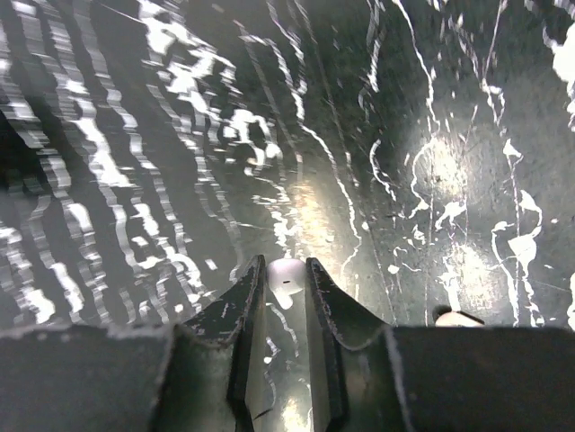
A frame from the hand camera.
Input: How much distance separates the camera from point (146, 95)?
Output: From where the picture was taken, point (146, 95) is about 26.2 cm away.
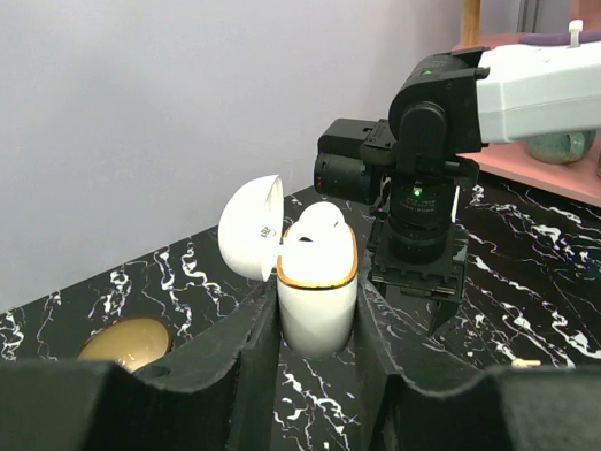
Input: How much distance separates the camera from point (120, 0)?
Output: From where the picture was taken, point (120, 0) is about 56.8 cm away.
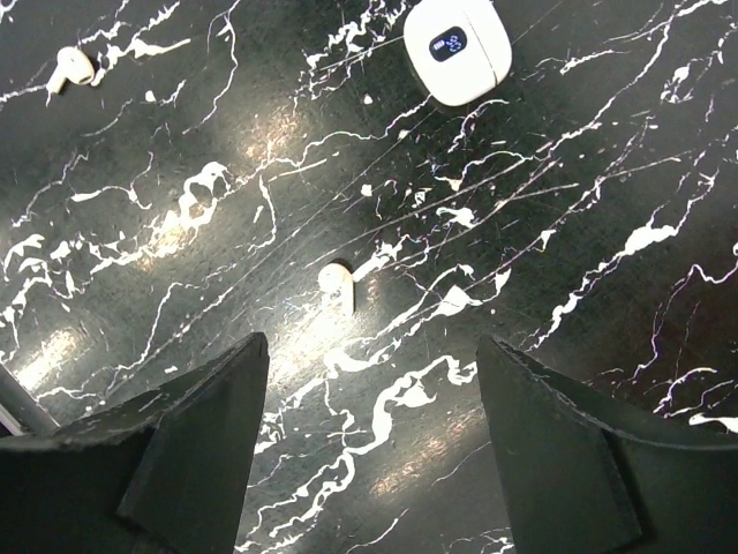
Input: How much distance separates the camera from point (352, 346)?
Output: From where the picture was taken, point (352, 346) is about 27.0 cm away.
